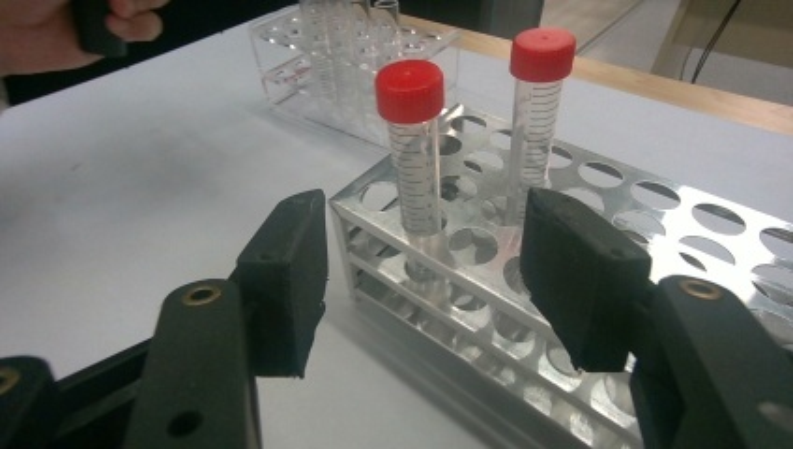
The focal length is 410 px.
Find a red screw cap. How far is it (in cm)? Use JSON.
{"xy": [408, 81], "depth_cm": 11.9}
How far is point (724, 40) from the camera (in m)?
1.177
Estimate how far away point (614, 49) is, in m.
2.080
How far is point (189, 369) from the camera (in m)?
0.055
